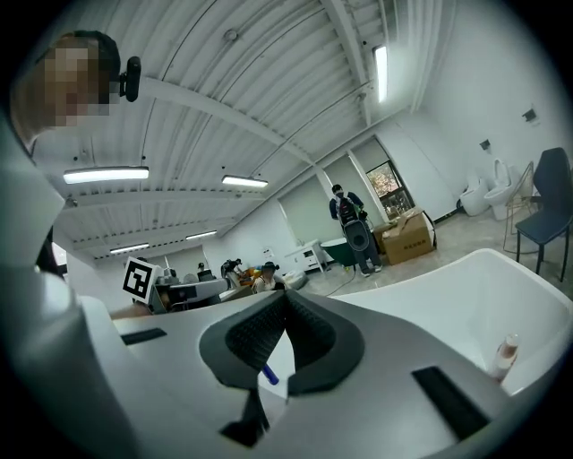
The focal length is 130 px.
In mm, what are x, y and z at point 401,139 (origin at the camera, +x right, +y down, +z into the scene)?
(2512, -1953, 2242)

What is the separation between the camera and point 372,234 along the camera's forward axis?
256.6 cm

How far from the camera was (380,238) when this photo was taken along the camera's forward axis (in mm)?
2385

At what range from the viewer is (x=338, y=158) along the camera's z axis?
316.4 cm

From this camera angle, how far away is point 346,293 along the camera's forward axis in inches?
70.36

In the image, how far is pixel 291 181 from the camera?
12.602 feet

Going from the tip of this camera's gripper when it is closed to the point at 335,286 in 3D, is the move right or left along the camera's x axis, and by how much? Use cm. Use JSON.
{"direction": "right", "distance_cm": 79.9}

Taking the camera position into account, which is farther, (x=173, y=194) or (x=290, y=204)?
(x=290, y=204)

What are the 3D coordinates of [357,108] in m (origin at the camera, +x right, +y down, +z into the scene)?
(1.332, -2.305, 2.023)

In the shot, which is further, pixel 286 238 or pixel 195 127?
pixel 286 238

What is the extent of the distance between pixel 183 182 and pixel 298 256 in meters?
3.09

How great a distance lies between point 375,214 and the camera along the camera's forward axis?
115.77 inches

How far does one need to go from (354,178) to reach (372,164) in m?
0.56

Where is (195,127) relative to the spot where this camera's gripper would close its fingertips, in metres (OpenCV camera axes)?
(-1.193, -1.307, 1.201)

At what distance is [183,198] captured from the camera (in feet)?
7.24

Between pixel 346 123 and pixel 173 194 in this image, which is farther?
pixel 346 123

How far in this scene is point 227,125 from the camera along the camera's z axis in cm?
153.5

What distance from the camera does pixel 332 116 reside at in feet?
6.90

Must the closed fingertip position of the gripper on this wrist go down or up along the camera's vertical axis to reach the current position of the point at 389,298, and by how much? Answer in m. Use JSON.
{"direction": "down", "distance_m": 0.382}

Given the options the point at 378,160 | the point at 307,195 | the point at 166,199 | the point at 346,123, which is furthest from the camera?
the point at 307,195

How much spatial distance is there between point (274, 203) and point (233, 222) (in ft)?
6.15

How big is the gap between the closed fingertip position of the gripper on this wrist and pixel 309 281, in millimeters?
3128

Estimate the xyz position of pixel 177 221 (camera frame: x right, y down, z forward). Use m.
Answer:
(-3.087, -0.119, 3.139)

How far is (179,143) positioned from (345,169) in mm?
3408

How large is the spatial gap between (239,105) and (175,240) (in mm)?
4108

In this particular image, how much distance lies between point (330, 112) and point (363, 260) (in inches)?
103.90

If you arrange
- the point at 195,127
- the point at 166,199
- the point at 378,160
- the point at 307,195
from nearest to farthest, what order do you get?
the point at 195,127, the point at 166,199, the point at 378,160, the point at 307,195
